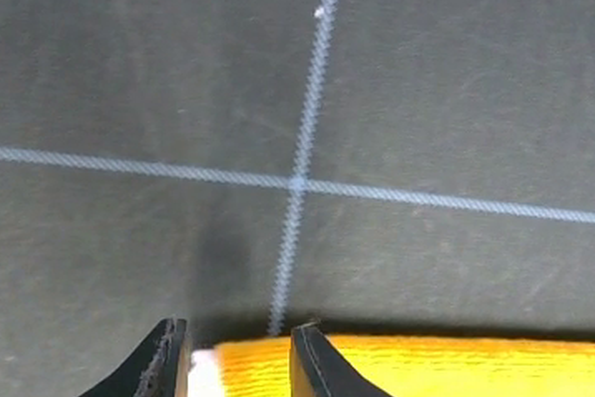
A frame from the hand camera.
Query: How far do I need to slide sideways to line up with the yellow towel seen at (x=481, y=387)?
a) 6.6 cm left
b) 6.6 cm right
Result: b
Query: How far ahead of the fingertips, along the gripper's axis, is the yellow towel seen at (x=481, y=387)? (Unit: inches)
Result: 0.2 in
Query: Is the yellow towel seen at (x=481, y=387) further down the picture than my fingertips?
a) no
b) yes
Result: b
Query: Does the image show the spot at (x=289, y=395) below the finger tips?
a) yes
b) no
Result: a
